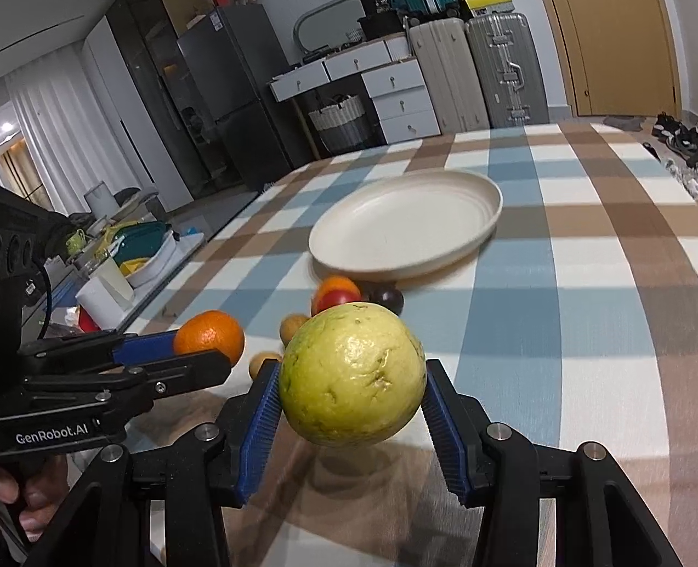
Estimate the camera's range to the point at x=432, y=476.
[A] 0.15 m
[B] 0.30 m
[A] 0.15 m
how far away is the point at x=384, y=357 from the camera in this shot
[A] 0.05 m
[B] 0.10 m
[C] 0.21 m
[B] 0.10 m
How far from the camera would you say the point at x=173, y=380 is?
[A] 0.15 m
[B] 0.23 m
[A] 0.15 m
Find the depth of the point at x=355, y=13.
[A] 3.57 m
[B] 1.82 m
[C] 0.93 m
[B] 1.82 m
The point at x=355, y=13 is how far from the point at x=173, y=380?
[A] 2.58 m
[B] 1.67 m
[C] 4.00 m
[D] 1.08 m
[A] 2.58 m
